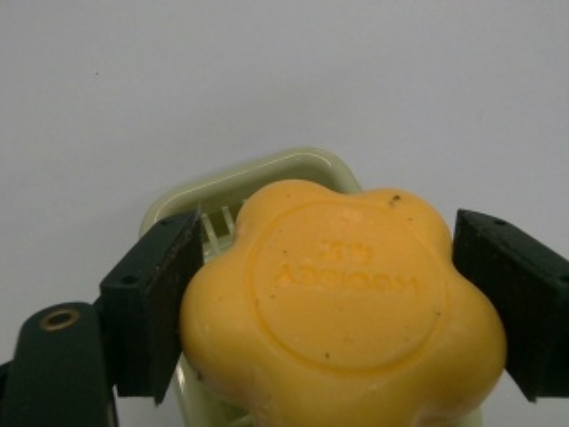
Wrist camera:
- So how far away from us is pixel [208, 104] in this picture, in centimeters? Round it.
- 21 cm
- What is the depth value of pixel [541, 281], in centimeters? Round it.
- 7 cm
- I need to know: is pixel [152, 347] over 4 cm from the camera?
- yes
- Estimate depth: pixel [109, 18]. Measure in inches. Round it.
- 9 in
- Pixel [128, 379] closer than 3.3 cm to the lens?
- no
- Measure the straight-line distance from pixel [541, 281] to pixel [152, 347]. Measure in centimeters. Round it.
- 7 cm
